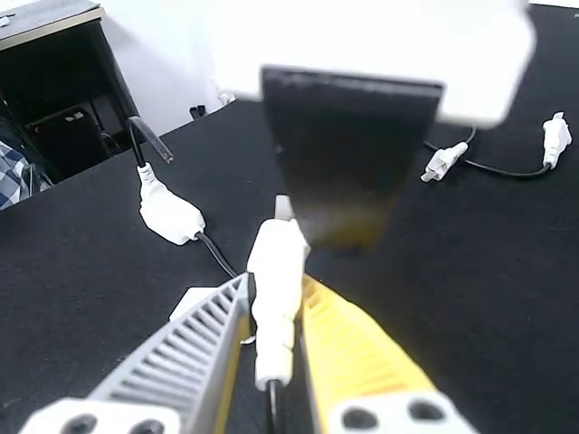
(1) Looking at this photo, what's the depth of the held plug @ [275, 272]?
Solution: around 11.6cm
(2) Along the viewing direction, how far away is the spot at [335, 66]?
Solution: around 6.3cm
(3) What's the camera depth reading for the spot at [99, 269]?
Solution: around 31.2cm
(4) what's the real distance the held plug @ [275, 272] to the spot at [232, 321]
Solution: around 1.9cm
(5) Using depth, how far is the spot at [374, 155] from the spot at [286, 110]?
Solution: around 1.8cm
(6) How far does the spot at [232, 321] lie from the point of view of this shot?
Solution: around 10.4cm
(7) How far away from the viewer does the spot at [286, 110] sit?
Solution: around 7.1cm
(8) Depth comparison between the spot at [461, 176] and the spot at [374, 155]: which is farther?
Solution: the spot at [461, 176]
